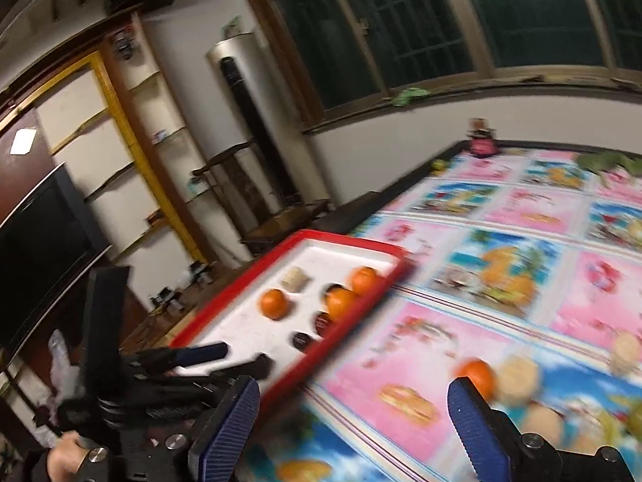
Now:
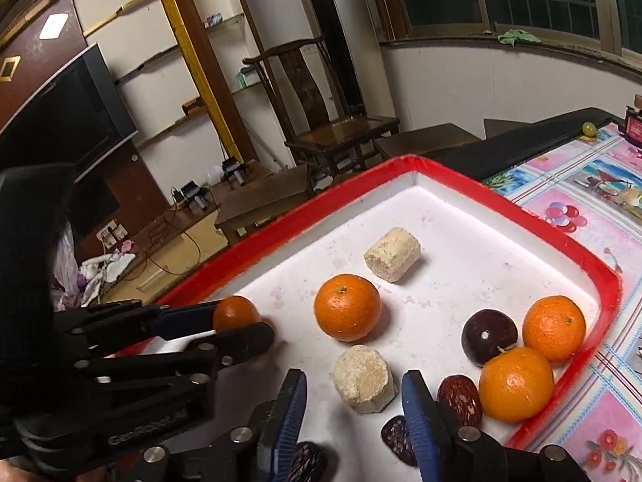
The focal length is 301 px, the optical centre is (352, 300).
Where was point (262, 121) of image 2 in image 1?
[216, 224]
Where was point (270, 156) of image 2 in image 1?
[229, 255]
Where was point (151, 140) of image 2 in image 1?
[123, 253]
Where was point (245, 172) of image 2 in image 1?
[210, 273]
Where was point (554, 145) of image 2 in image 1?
[408, 188]
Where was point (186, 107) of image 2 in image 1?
[149, 220]
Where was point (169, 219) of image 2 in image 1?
[151, 323]
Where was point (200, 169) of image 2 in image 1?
[171, 276]
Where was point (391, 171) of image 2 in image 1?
[293, 242]
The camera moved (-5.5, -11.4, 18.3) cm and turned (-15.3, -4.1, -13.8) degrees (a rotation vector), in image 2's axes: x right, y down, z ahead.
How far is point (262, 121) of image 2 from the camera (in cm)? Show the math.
Match in image 1: (216, 224)
Lens distortion: too large to triangulate
Depth ≈ 160.2 cm
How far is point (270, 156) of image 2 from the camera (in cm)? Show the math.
Match in image 1: (229, 255)
Lens distortion: too large to triangulate
Depth ≈ 179.1 cm
